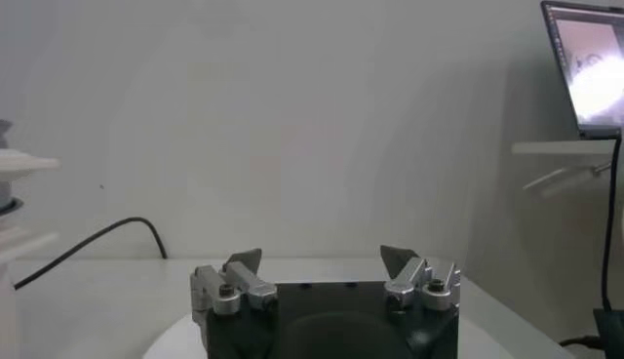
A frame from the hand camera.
What's nearer the camera in this picture, the surface at <114, 341> or the surface at <574, 44>?
Options: the surface at <574, 44> | the surface at <114, 341>
Answer: the surface at <114, 341>
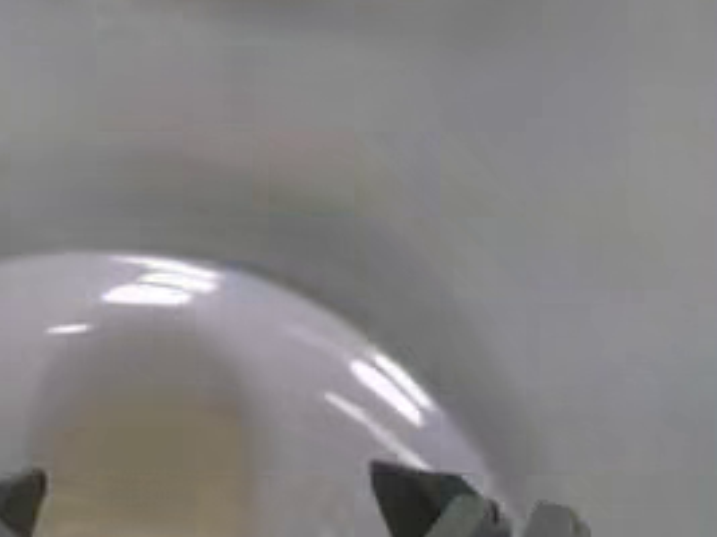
What's nearer the camera in this picture, the surface at <197, 111> or the surface at <715, 20>?
Options: the surface at <715, 20> | the surface at <197, 111>
Answer: the surface at <197, 111>
